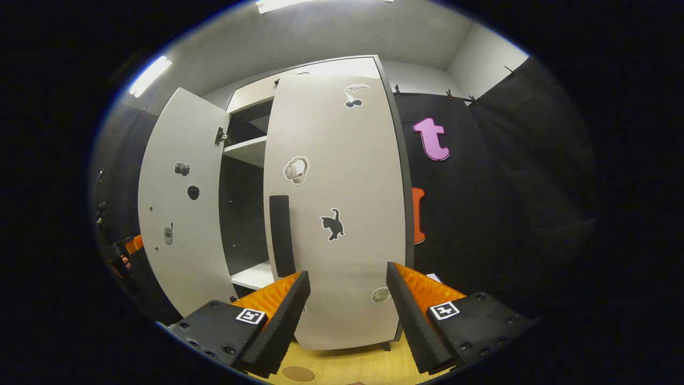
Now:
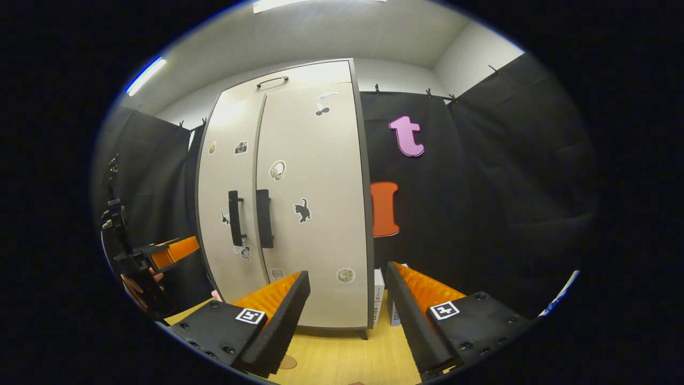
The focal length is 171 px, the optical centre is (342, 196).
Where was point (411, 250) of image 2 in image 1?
[437, 259]
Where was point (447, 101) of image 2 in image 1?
[467, 103]
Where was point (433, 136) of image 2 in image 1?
[457, 139]
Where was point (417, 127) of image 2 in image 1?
[441, 129]
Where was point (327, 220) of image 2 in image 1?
[363, 232]
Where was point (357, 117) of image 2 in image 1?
[393, 113]
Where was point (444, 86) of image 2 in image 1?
[461, 88]
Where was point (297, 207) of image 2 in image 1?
[325, 221]
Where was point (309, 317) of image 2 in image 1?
[332, 338]
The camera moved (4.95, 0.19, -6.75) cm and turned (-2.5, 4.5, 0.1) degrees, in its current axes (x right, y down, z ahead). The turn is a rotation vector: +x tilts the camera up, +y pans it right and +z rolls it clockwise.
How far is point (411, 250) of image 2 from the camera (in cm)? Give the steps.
Same point in image 1: (437, 259)
Lens distortion: too large to triangulate
Estimated depth: about 84.3 cm
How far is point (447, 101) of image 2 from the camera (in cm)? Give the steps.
Same point in image 1: (467, 103)
Lens distortion: too large to triangulate
Estimated depth: about 91.1 cm
